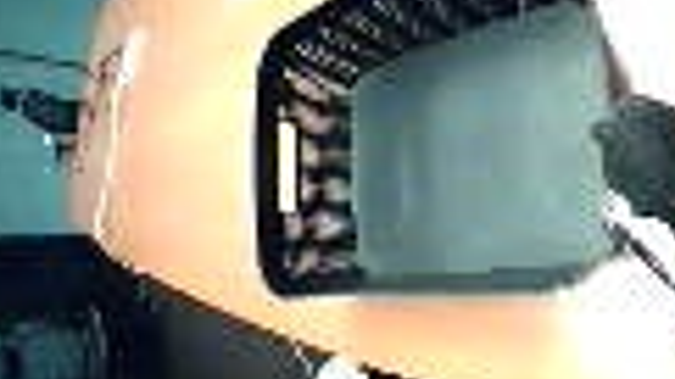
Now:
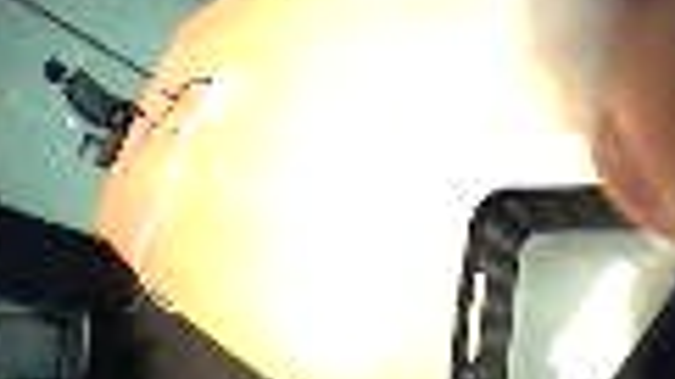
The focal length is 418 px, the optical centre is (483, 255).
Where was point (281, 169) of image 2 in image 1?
[179, 103]
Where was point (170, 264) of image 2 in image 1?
[122, 227]
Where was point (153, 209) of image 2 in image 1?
[103, 184]
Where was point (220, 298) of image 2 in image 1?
[157, 239]
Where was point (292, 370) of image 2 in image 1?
[211, 283]
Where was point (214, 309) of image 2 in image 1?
[155, 251]
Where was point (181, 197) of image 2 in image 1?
[120, 163]
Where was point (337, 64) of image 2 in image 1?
out of view
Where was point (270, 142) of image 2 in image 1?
[169, 82]
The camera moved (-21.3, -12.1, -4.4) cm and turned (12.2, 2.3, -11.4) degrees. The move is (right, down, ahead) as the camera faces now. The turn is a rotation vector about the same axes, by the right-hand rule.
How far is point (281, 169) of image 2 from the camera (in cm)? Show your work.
In image 1: (179, 103)
Lens distortion: too large to triangulate
Depth by eye ≈ 90.7 cm
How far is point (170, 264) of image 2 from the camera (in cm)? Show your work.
In image 1: (122, 227)
Lens distortion: too large to triangulate
Depth by eye ≈ 105.1 cm
